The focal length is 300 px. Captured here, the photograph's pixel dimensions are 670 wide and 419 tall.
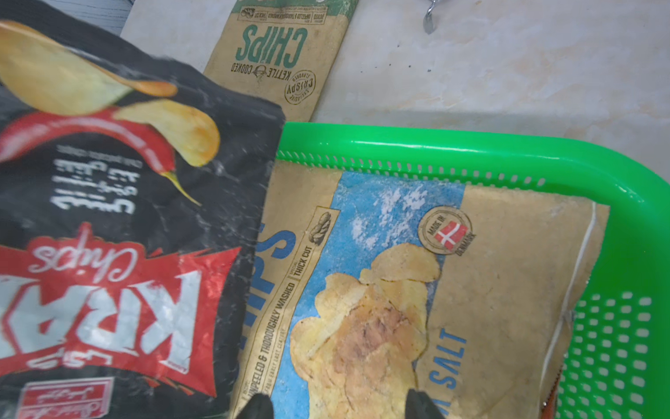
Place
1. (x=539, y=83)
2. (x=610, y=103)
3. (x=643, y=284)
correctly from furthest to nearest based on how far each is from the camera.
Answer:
1. (x=539, y=83)
2. (x=610, y=103)
3. (x=643, y=284)

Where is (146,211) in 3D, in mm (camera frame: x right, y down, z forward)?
(-92, 1, 146)

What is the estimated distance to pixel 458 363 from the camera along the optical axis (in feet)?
0.472

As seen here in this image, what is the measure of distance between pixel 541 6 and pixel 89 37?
35.9 centimetres

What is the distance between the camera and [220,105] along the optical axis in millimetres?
161

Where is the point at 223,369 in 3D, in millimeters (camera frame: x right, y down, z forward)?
(-63, 86, 165)

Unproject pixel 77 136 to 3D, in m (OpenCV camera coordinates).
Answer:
(-0.113, -0.029, 0.133)

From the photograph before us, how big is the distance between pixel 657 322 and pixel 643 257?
0.029m

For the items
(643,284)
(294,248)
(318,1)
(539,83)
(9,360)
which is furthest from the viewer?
(318,1)

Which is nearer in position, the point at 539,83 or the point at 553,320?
the point at 553,320

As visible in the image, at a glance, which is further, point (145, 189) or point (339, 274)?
point (339, 274)

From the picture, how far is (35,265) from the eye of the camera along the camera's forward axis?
0.125 meters

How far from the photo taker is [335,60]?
0.368m

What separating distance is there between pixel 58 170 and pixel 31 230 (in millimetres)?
25

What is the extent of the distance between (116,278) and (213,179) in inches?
2.48

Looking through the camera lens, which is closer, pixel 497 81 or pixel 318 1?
pixel 497 81

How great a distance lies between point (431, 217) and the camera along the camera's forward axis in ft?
0.573

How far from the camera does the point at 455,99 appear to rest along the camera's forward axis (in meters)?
0.296

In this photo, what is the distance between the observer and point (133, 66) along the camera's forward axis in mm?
142

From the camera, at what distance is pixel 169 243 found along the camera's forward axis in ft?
0.496

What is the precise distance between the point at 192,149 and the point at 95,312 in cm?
8.4

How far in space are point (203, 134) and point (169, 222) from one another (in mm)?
45

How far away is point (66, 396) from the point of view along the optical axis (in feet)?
0.420
